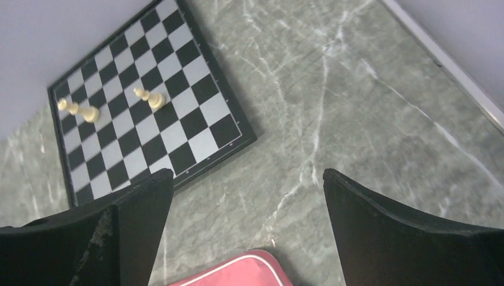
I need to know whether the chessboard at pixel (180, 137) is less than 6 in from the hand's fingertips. nope
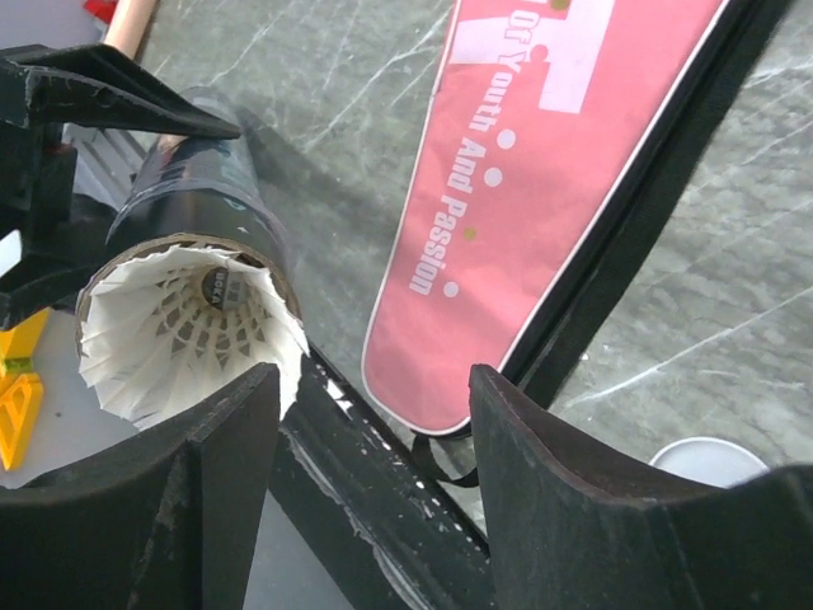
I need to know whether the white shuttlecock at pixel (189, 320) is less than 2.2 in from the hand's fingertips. nope
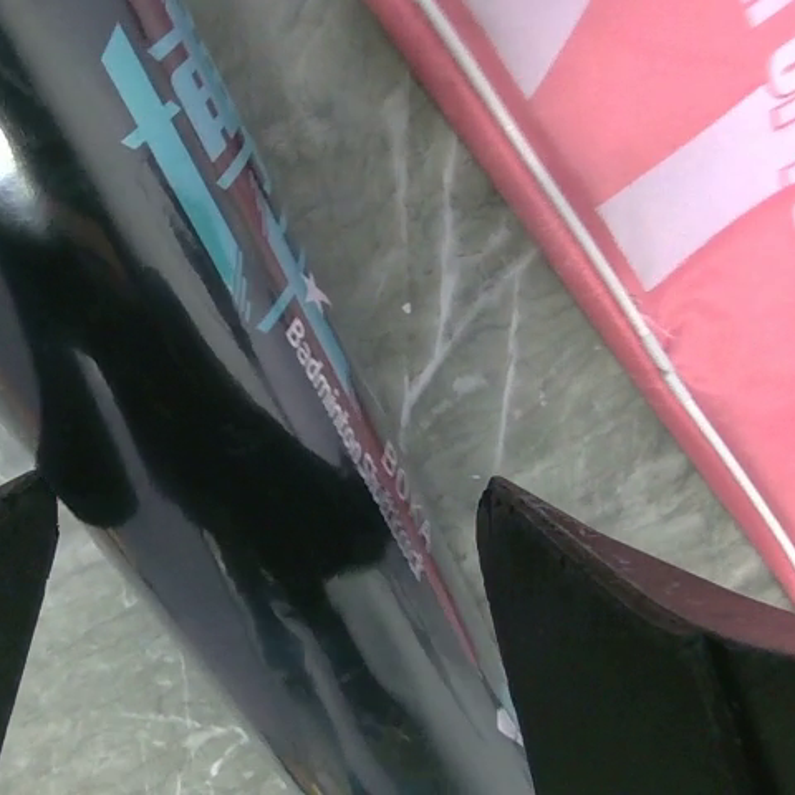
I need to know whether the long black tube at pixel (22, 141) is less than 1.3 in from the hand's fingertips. nope
